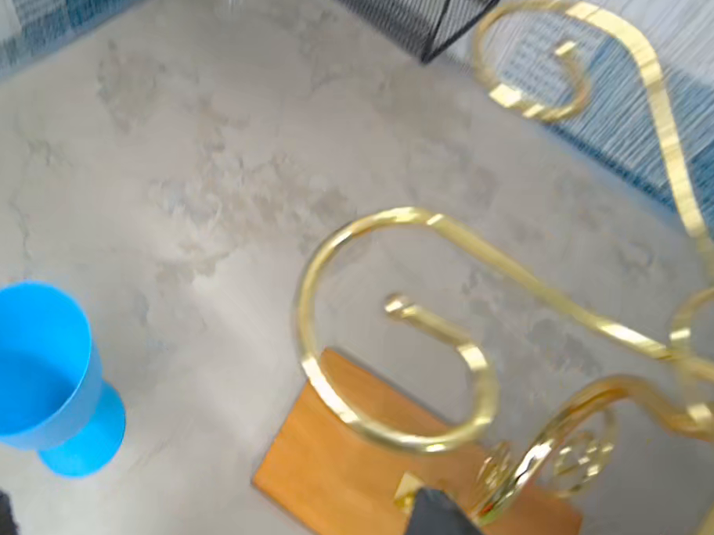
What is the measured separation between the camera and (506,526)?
44.0cm

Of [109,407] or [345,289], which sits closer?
[109,407]

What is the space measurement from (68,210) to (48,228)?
2.7 centimetres

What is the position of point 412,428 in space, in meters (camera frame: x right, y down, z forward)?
(0.037, 0.117, 0.453)

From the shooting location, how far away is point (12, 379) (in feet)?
1.039

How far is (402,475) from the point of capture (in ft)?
1.429

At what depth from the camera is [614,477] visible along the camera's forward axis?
50.0cm

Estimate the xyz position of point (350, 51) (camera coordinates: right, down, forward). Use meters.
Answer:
(-0.013, -0.252, 0.662)

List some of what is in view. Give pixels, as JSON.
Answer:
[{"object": "wine glass rack", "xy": [333, 461]}]

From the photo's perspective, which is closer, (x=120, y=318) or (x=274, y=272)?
(x=120, y=318)

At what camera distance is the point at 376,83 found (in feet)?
2.118

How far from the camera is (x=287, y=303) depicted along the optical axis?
19.48 inches

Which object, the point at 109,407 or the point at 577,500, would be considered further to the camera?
the point at 577,500

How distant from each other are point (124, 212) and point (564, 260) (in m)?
0.433

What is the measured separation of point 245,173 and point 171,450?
0.271 metres

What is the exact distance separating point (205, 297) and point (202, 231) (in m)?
0.067

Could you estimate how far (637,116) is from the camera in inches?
25.02

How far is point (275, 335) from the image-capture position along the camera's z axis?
18.85 inches
